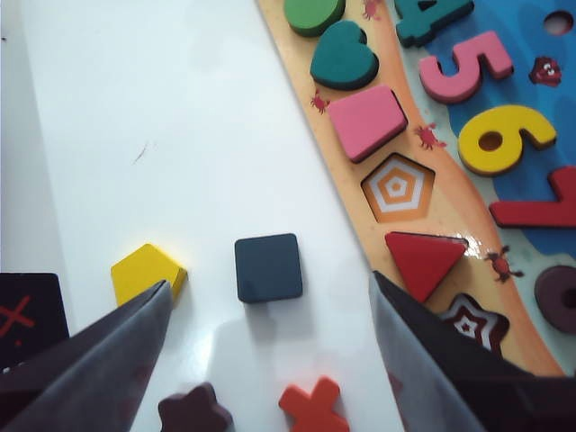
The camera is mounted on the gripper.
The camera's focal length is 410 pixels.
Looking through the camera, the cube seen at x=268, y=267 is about 20 cm away.
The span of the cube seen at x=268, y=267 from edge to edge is 3 cm.
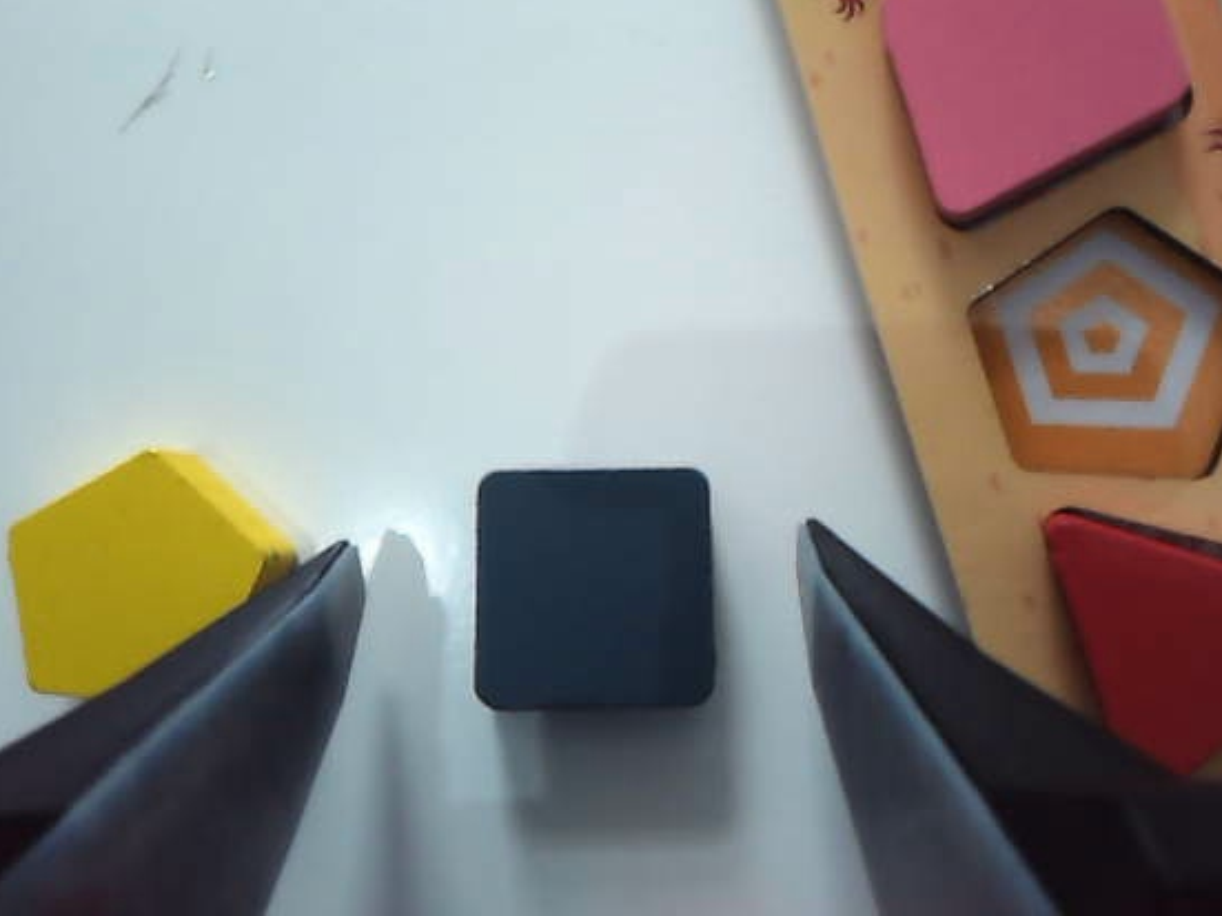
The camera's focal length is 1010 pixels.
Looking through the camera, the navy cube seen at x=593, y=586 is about 13 cm away.
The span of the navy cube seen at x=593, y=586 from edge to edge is 3 cm.
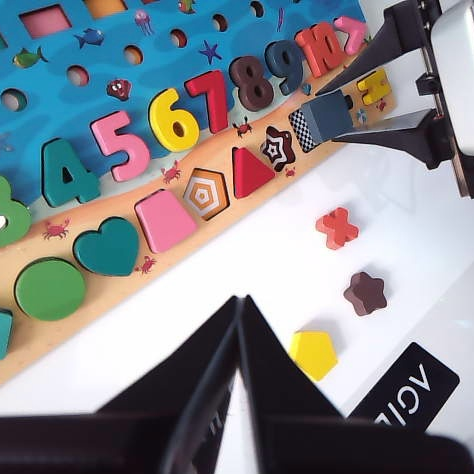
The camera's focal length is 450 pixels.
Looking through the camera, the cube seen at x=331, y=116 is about 34 cm away.
